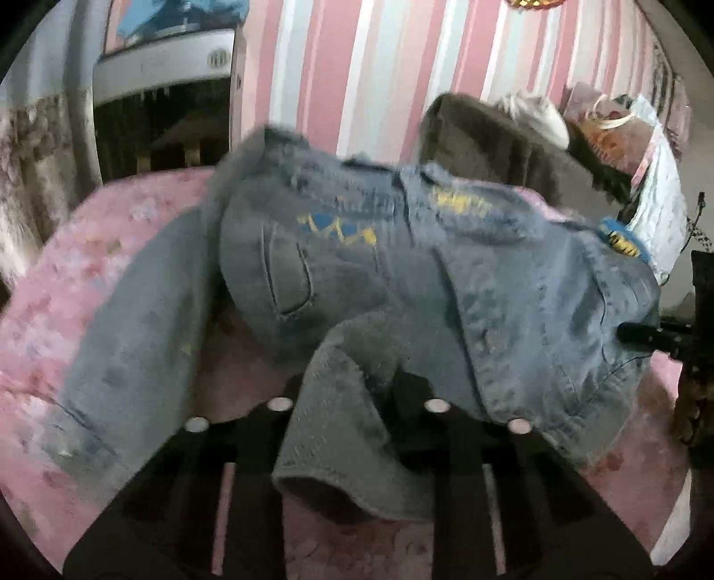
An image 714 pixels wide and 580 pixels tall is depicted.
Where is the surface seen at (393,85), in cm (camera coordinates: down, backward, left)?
(-69.1, -73.5, -12.3)

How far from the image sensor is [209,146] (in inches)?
19.59

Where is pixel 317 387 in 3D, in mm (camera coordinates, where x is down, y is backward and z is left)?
(32, -86, 13)

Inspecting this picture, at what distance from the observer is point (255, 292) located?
0.520 ft

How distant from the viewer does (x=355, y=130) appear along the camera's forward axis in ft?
2.748

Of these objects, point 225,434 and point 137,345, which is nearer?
point 225,434

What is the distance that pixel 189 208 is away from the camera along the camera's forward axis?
0.301 m

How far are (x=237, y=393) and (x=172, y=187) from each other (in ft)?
1.202

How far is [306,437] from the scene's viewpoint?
67mm

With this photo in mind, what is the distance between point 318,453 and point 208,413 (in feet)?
0.357

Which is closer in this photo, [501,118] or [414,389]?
[414,389]

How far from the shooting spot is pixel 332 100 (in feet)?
2.432

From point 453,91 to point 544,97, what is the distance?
0.349 metres

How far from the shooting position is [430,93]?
0.769 metres

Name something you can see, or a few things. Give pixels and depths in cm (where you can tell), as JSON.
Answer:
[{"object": "dark brown plush cushion", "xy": [499, 142], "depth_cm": 59.8}, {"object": "pink floral bedspread", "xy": [89, 277]}]

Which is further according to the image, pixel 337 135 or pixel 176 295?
pixel 337 135

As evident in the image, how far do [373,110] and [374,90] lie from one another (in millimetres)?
75

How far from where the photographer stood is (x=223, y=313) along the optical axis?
0.622 ft
